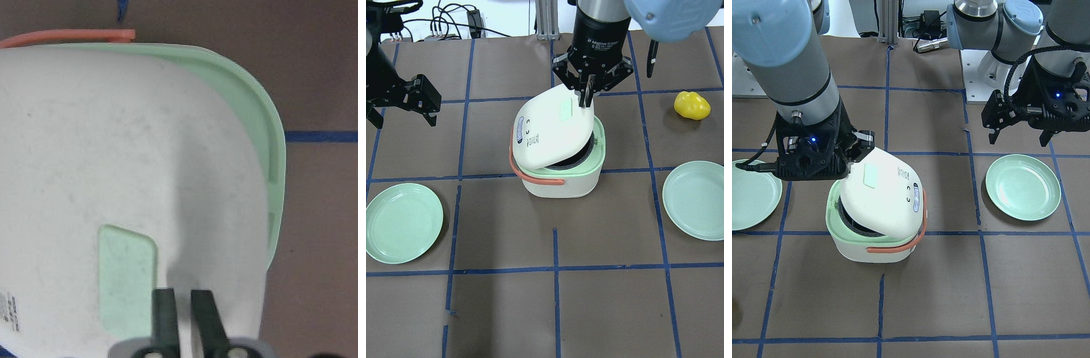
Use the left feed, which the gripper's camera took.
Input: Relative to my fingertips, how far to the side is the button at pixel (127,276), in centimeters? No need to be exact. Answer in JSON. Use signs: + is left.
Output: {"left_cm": 2}
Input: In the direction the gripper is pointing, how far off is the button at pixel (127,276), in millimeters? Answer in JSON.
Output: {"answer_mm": 35}
